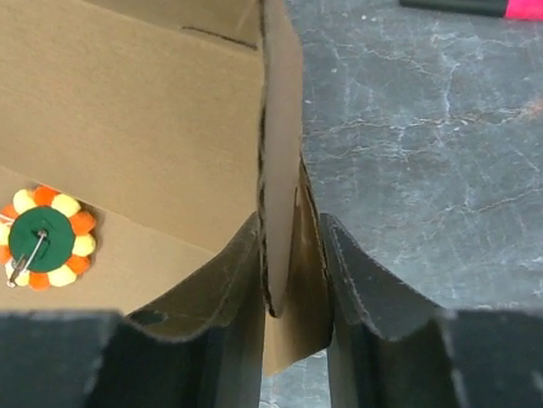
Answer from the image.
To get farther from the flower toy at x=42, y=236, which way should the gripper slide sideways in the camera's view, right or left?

right

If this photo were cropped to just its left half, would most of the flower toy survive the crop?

yes

